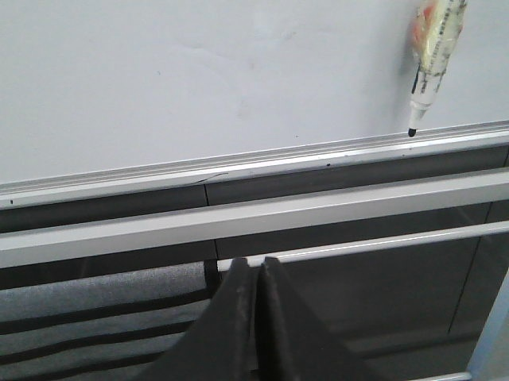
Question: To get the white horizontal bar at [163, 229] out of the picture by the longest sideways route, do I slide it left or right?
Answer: right

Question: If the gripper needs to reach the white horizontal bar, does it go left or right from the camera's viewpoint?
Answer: left

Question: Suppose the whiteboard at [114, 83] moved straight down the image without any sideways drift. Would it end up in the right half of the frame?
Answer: no

